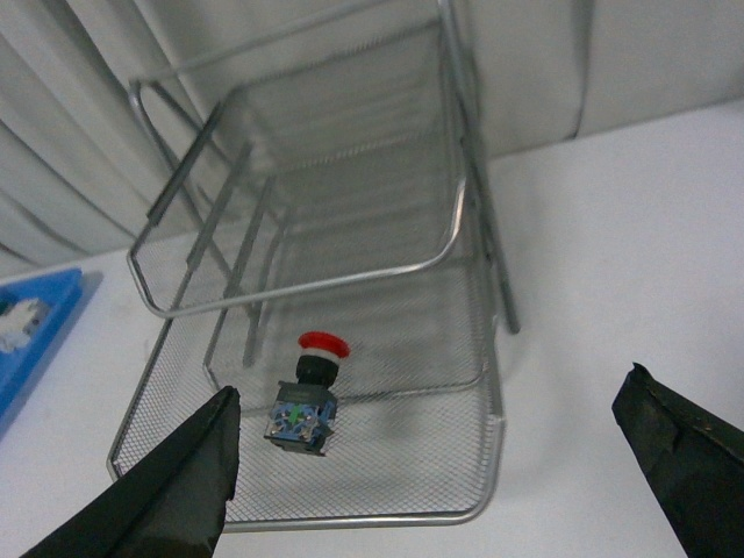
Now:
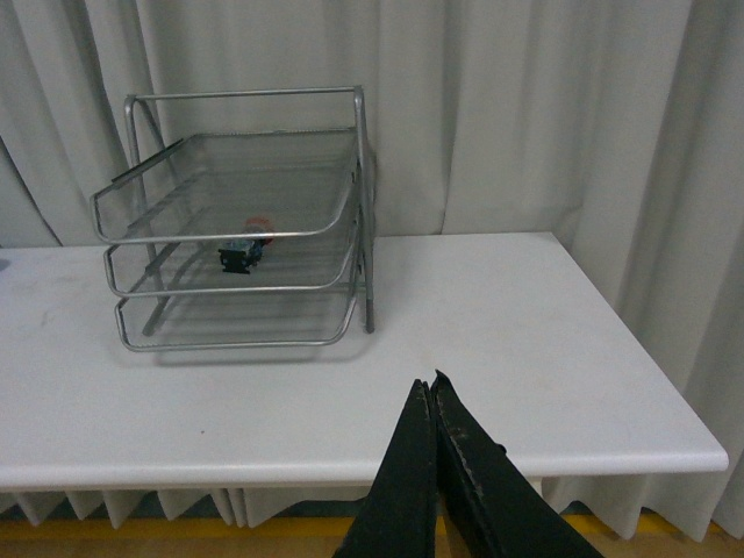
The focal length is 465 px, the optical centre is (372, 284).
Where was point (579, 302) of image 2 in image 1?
out of view
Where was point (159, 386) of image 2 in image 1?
hidden
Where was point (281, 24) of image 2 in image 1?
out of view
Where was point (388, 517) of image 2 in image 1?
on the gripper
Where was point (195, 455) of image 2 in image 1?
out of view
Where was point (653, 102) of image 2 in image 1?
out of view
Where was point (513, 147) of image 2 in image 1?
out of view
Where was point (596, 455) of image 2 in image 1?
out of view
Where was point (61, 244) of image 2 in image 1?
hidden
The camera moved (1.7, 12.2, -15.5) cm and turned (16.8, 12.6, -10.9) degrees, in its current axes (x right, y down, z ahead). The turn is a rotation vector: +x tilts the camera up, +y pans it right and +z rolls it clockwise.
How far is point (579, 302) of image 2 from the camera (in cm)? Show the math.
In image 1: out of view, so can't triangulate
Depth ≈ 61.3 cm
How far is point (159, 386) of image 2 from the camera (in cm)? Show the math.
In image 1: hidden, so can't triangulate
Depth ≈ 49.0 cm
